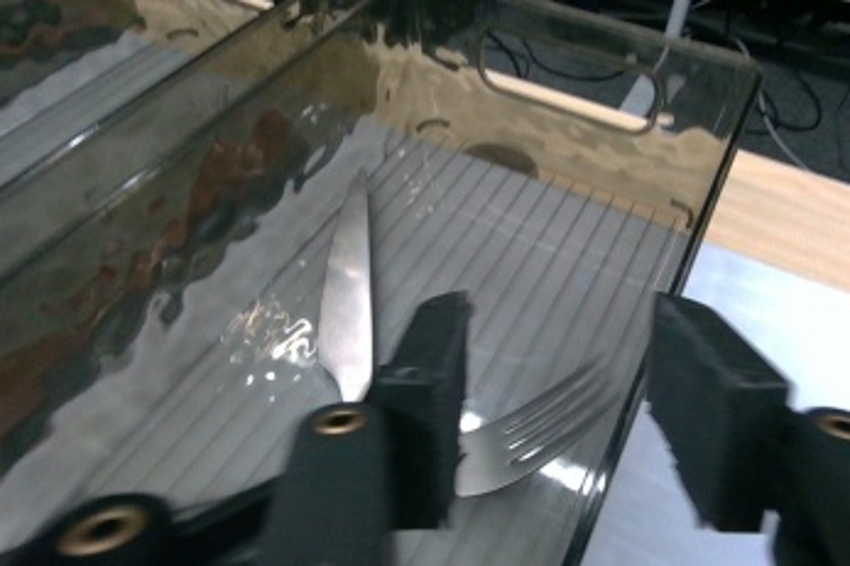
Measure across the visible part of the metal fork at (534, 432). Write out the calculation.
Real span ≈ 2.0 cm
Endpoints: (520, 408), (550, 458)
Span in pixels = √((550 − 520)² + (458 − 408)²) = 58 px
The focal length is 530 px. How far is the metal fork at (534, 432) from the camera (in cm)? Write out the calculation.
Depth = focal length × real span ÷ span in pixels = 530 × 2.0 ÷ 58 = 18.3 cm
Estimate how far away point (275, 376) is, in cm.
19.6
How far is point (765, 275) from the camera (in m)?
0.23
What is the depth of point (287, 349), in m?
0.20
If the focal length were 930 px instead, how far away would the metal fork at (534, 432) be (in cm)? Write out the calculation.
Depth = focal length × real span ÷ span in pixels = 930 × 2.0 ÷ 58 = 32.1 cm
